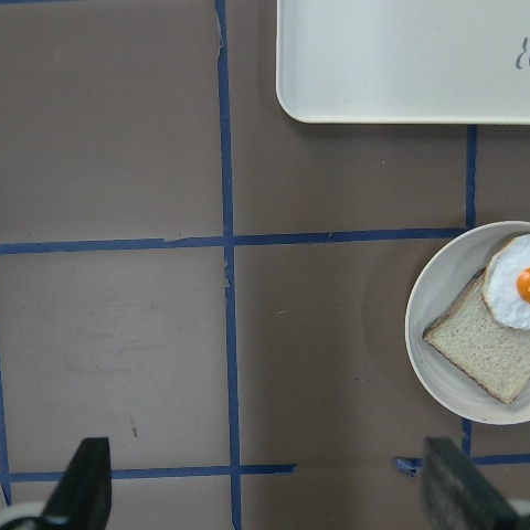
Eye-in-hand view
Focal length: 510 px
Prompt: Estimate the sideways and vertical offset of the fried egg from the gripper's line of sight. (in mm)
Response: right: 275 mm; up: 4 mm

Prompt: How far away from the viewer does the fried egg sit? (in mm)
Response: about 482 mm

